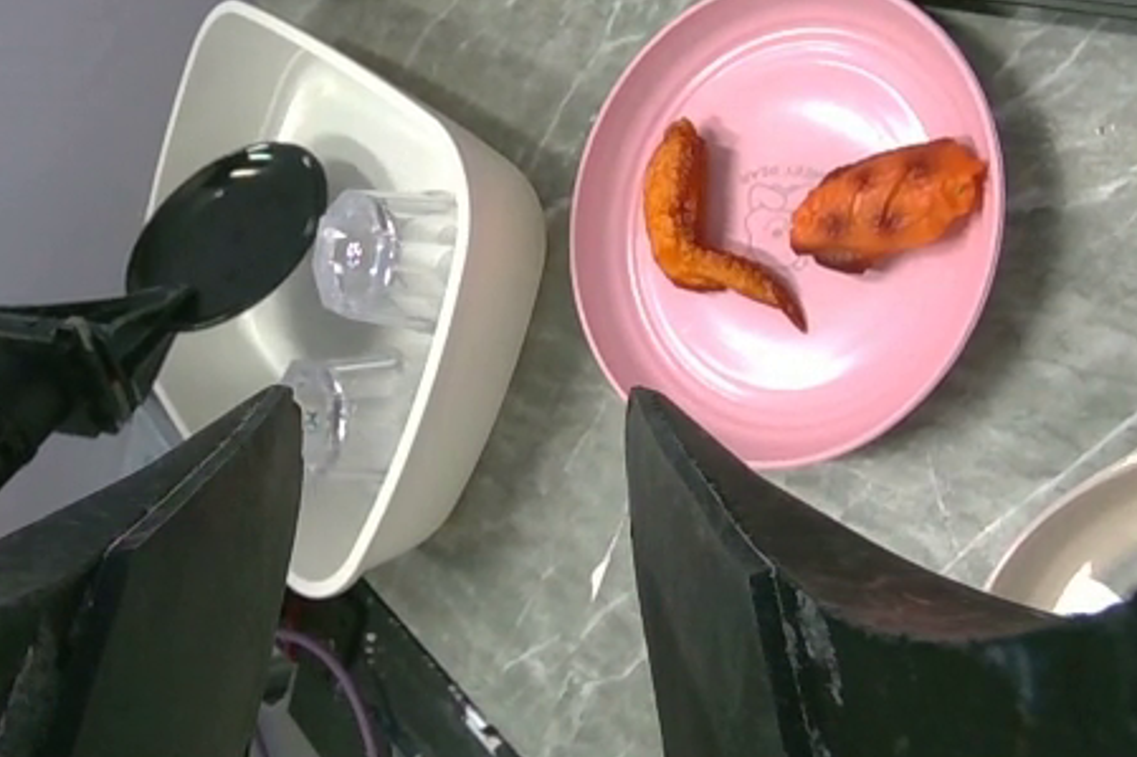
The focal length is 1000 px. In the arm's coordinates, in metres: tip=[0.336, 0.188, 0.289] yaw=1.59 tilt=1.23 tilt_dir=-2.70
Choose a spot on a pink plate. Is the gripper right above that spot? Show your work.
Pink plate: pixel (801, 72)
Spot straight below the gripper: (1115, 425)
Error right in the picture: about -0.104 m
Error up in the picture: about 0.148 m
Picture right, in the arm's axes = (cos(yaw), sin(yaw)) = (cos(1.59), sin(1.59)) = (-0.019, 1.000)
Picture up, in the arm's axes = (-sin(yaw), cos(yaw)) = (-1.000, -0.019)
Move = error right * picture right + error up * picture up = -0.104 * (-0.019, 1.000) + 0.148 * (-1.000, -0.019) = (-0.146, -0.107) m
New position = tip + move = (0.336, 0.188) + (-0.146, -0.107) = (0.190, 0.081) m
Distance to move = sqrt((-0.146)^2 + (-0.107)^2) = 0.181 m
Lined up (within 0.02 m)? 0.181 >= 0.02, so no
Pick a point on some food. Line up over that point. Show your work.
Food: pixel (897, 201)
Spot straight below the gripper: (1115, 425)
Error right in the picture: about -0.056 m
Error up in the picture: about 0.080 m
Picture right, in the arm's axes = (cos(yaw), sin(yaw)) = (cos(1.59), sin(1.59)) = (-0.019, 1.000)
Picture up, in the arm's axes = (-sin(yaw), cos(yaw)) = (-1.000, -0.019)
Move = error right * picture right + error up * picture up = -0.056 * (-0.019, 1.000) + 0.080 * (-1.000, -0.019) = (-0.079, -0.058) m
New position = tip + move = (0.336, 0.188) + (-0.079, -0.058) = (0.257, 0.130) m
Distance to move = sqrt((-0.079)^2 + (-0.058)^2) = 0.098 m
Lined up before moving (within 0.02 m)? 0.098 >= 0.02, so no
